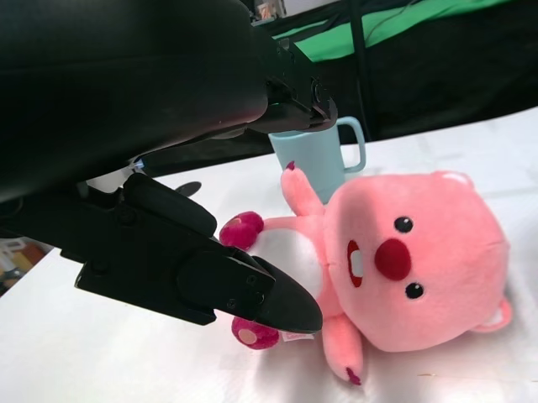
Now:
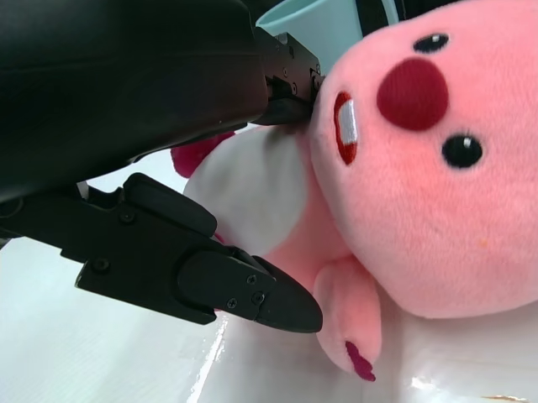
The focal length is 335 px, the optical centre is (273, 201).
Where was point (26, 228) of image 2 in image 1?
on the gripper
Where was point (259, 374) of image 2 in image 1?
[281, 375]
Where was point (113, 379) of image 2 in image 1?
[167, 388]
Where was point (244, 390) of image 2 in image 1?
[272, 386]
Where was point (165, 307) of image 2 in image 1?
on the gripper
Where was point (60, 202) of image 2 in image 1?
on the gripper
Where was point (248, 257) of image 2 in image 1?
on the gripper
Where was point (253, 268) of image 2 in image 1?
on the gripper
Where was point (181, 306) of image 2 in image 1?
on the gripper
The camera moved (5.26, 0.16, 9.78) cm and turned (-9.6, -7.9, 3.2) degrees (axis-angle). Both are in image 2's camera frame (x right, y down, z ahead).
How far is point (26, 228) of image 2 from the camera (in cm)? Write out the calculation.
Same point in image 1: it moves with the camera, so can't triangulate
Depth by eye ≈ 7.3 cm
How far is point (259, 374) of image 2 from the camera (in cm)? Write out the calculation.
Same point in image 1: (281, 375)
Lens distortion: small
Corrected for the turn = (281, 375) rotated by (9.6, 7.9, -3.2) degrees = (333, 309)
Parallax in x = 333 − 259 = 74 px
Pixels from centre = 333 − 273 = 60 px
Depth = (focal length × move right − pixels from centre × move ahead) / parallax = (335 × 5.26 − 60 × 9.78) / 74 = (1762.1 − 586.8) / 74 = 1175.3 / 74 = 15.9 cm
